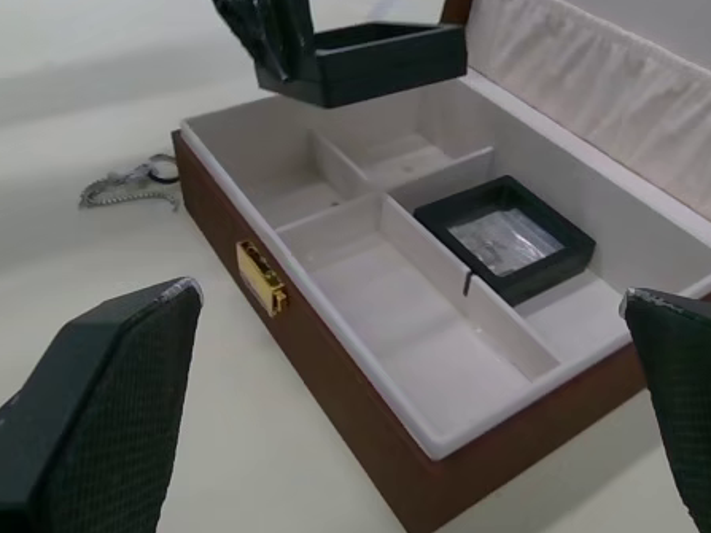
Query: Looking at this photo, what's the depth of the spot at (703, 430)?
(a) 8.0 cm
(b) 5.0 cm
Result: (a) 8.0 cm
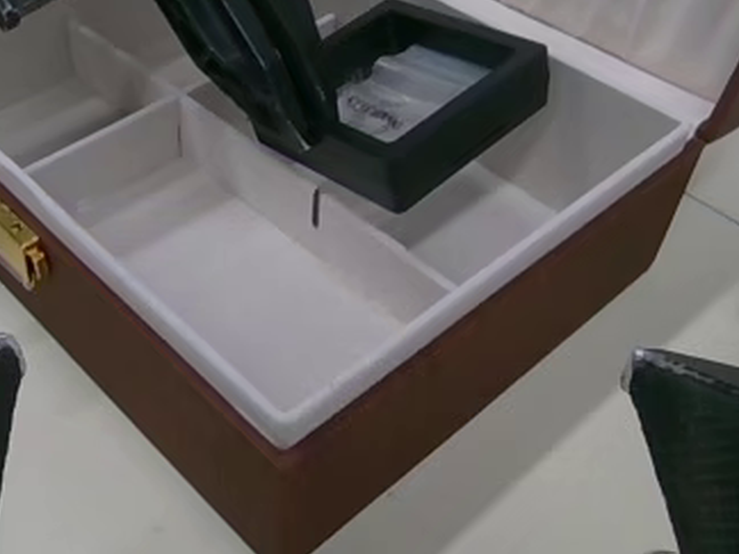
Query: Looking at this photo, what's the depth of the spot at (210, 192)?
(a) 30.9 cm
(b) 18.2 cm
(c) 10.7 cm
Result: (a) 30.9 cm
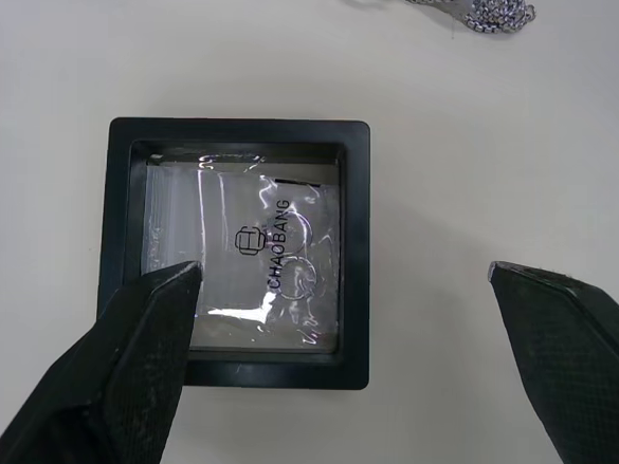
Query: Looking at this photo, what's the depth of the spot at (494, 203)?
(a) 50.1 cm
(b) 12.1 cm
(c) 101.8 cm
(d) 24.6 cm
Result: (b) 12.1 cm
